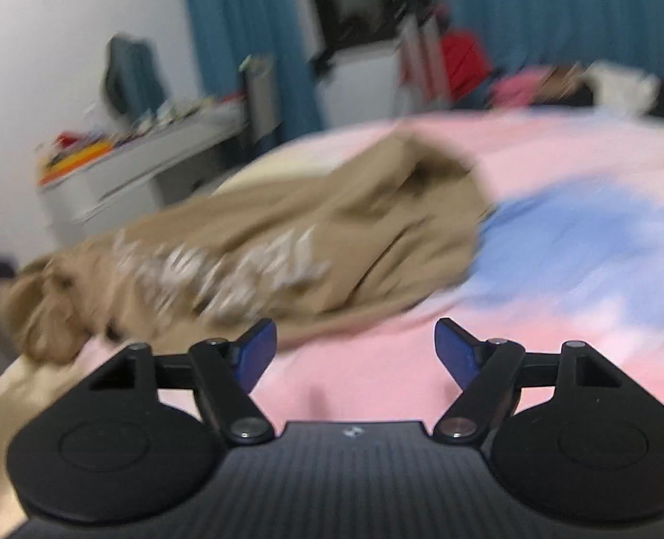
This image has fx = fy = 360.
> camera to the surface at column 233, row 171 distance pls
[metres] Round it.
1.8
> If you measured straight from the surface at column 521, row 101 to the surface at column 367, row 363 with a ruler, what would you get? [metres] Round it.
1.3
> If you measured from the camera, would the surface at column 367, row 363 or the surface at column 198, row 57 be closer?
surface at column 367, row 363
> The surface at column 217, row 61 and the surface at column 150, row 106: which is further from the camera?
surface at column 217, row 61
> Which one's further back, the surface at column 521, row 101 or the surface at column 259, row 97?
surface at column 259, row 97
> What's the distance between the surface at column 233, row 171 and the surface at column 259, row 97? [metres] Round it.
0.5
